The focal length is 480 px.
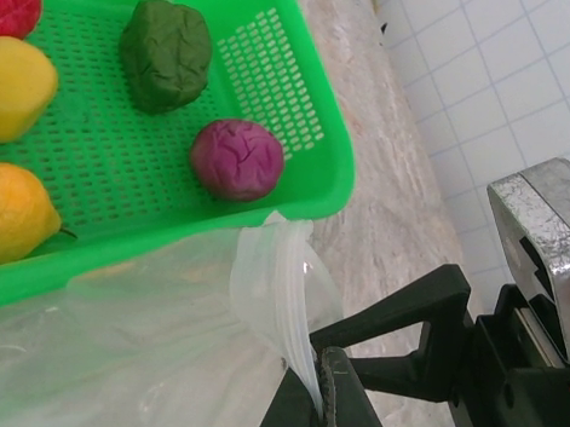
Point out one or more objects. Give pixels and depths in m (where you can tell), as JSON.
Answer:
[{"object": "green basket", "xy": [291, 99], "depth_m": 0.427}, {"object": "pale zipper", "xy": [283, 317]}]

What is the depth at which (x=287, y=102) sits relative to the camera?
430 mm

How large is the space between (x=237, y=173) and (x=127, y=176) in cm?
8.3

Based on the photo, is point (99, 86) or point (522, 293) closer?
point (522, 293)

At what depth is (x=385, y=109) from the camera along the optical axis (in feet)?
2.275

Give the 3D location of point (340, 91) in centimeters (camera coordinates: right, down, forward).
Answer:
(7.4, -16.1, 62.2)

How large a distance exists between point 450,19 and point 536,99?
20.1cm

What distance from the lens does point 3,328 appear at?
271 mm

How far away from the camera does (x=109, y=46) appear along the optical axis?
0.389 metres

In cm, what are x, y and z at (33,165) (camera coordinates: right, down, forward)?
(-16.4, -3.2, 31.7)

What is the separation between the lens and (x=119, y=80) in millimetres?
384

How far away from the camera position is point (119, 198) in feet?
1.154

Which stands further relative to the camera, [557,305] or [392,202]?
[392,202]

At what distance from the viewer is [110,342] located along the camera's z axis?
0.962ft

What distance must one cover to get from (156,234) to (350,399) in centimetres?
20.6

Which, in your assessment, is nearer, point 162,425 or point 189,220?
point 162,425

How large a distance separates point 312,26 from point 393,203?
0.854 feet

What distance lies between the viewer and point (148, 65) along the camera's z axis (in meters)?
0.357
